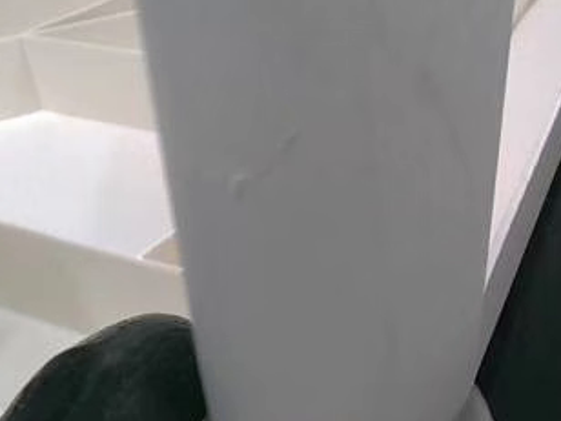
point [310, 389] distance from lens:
3 inches
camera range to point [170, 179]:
3 inches
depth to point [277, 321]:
3 inches
